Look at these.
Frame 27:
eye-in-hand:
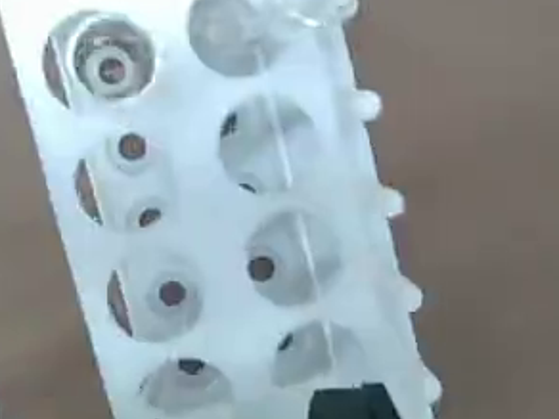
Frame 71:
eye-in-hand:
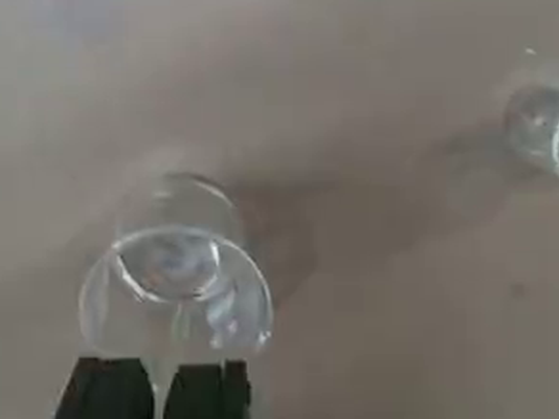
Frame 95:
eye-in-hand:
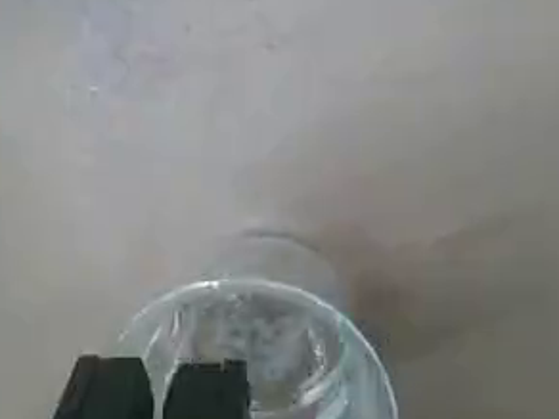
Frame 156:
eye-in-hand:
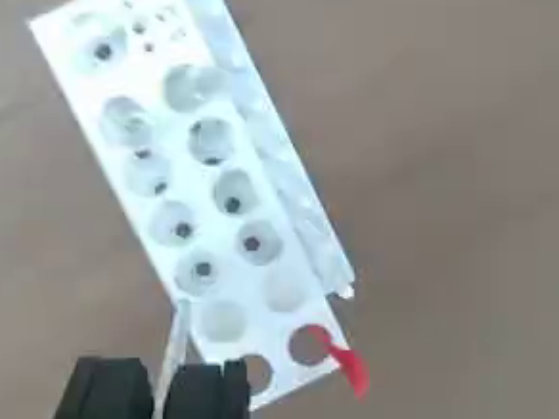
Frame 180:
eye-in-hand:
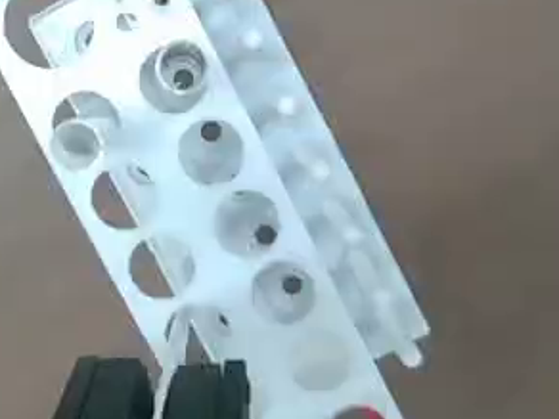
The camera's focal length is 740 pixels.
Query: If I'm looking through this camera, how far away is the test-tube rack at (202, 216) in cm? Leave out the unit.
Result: 25.5
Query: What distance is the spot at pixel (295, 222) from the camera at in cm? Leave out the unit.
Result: 26.1
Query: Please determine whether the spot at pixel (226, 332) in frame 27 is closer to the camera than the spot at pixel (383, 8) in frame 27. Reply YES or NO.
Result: YES
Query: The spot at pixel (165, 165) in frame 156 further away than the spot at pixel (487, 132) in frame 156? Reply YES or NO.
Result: NO
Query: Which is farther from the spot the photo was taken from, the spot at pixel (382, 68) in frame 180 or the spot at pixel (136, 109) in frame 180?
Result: spot at pixel (382, 68) in frame 180
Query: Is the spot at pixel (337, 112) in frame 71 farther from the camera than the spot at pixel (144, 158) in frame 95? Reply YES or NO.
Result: YES
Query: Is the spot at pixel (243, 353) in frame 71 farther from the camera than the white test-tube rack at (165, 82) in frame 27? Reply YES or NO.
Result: YES
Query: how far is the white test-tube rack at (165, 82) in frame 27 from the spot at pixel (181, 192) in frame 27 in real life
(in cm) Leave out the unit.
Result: 2.5
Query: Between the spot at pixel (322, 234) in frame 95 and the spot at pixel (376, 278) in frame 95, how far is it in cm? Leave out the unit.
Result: 2.6
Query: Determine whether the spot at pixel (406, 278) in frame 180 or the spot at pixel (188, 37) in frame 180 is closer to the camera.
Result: spot at pixel (188, 37) in frame 180
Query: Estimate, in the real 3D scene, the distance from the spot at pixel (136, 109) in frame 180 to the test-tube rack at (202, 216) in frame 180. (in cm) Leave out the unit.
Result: 4.3
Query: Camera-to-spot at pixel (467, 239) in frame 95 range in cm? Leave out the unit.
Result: 28.5
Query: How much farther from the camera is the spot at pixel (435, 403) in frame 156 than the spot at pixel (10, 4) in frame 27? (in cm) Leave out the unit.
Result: 35.6
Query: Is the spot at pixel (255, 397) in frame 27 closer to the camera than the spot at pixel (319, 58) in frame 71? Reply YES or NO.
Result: YES
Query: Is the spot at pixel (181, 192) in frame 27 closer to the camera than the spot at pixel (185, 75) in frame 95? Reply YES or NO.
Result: YES
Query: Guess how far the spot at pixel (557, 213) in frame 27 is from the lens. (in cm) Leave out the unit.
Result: 29.4
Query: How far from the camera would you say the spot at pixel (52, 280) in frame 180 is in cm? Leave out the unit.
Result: 35.4
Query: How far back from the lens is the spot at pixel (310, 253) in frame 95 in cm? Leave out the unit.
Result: 28.6
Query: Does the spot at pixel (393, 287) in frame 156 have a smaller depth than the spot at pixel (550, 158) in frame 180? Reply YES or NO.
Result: NO
